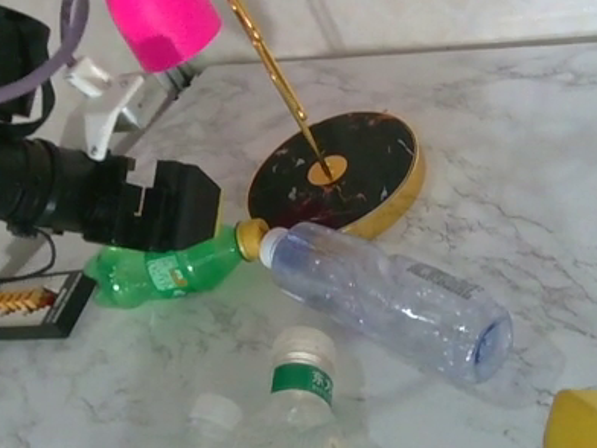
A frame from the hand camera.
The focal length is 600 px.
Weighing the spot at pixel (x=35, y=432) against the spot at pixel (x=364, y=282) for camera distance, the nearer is the spot at pixel (x=364, y=282).
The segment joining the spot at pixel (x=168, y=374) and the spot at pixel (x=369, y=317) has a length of 7.0 inches.
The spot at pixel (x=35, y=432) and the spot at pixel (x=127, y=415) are 3.5 inches apart.
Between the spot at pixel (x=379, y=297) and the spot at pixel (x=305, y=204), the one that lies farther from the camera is the spot at pixel (x=305, y=204).
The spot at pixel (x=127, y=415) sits 17.4 inches from the camera.
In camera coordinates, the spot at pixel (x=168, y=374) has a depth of 17.8 inches.
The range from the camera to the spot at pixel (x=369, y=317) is 14.2 inches.
